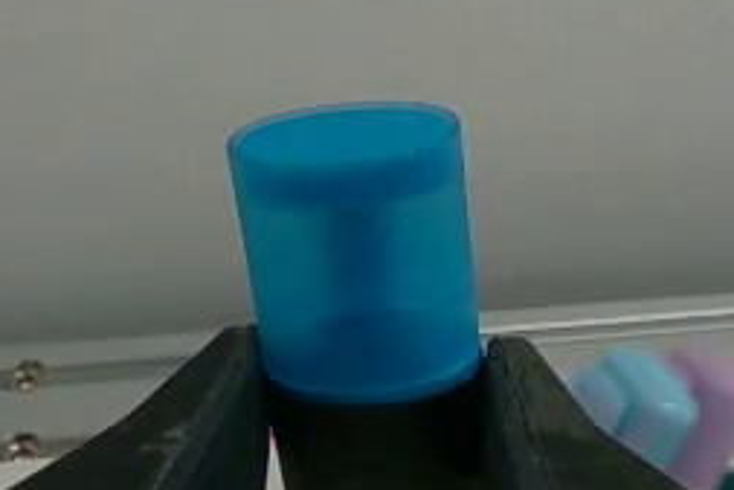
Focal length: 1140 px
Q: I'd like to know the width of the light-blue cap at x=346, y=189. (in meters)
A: Around 0.025 meters
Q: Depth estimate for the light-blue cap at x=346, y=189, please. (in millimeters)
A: Around 120 millimeters
